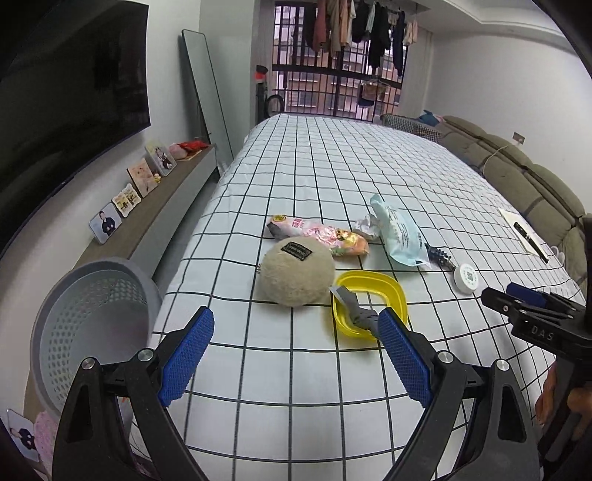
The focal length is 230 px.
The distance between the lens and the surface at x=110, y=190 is 82.9 centimetres.
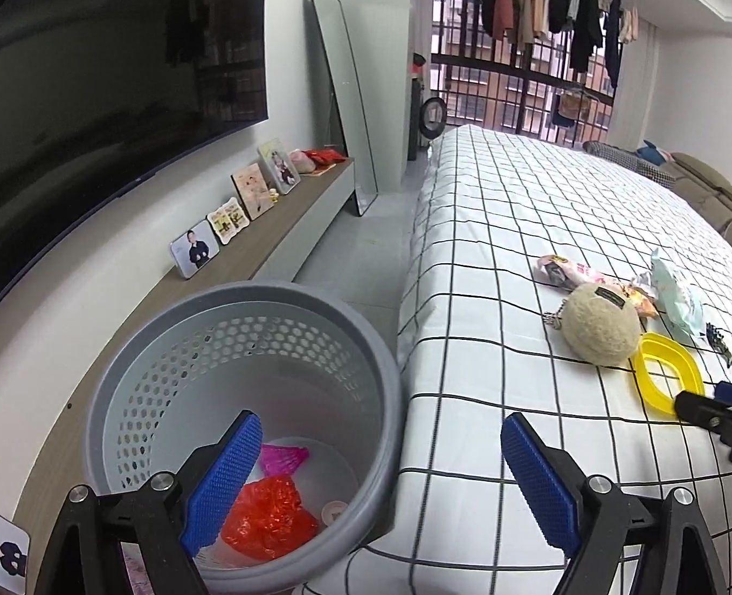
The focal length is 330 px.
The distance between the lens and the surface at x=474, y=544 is 11.5 centimetres.
